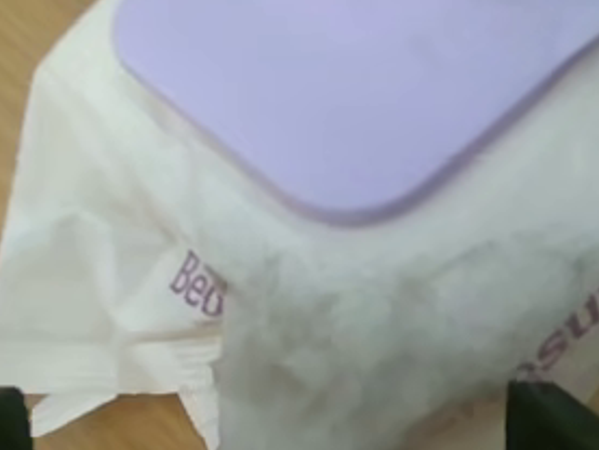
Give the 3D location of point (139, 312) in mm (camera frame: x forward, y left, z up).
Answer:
(165, 31, -17)

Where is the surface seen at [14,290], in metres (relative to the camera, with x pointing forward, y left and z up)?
(0.167, 0.055, -0.013)

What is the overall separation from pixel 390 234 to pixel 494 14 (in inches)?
1.55

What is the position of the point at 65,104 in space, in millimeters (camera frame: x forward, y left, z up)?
(154, 41, 21)

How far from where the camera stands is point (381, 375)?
115 millimetres

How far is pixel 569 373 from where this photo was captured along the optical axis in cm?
13.0

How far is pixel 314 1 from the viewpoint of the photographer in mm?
138

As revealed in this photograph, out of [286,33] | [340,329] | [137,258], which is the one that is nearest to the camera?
[340,329]

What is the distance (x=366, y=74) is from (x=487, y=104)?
19 mm

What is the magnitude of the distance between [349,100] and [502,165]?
0.98 inches

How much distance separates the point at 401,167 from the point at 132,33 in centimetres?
5.5

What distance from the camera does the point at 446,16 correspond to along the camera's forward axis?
0.131m

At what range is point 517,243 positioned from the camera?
0.119m

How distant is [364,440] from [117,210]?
67 mm

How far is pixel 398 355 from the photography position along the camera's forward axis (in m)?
0.115

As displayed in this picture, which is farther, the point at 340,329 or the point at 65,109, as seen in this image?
the point at 65,109

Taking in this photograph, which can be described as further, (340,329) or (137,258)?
(137,258)

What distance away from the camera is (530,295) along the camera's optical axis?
0.119 meters

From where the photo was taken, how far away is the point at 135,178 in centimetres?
14.5

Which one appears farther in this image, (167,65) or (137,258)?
(137,258)

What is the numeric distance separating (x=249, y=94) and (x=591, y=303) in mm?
61

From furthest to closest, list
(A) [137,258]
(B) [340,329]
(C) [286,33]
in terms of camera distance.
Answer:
(A) [137,258], (C) [286,33], (B) [340,329]

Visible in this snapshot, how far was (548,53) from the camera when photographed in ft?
0.409
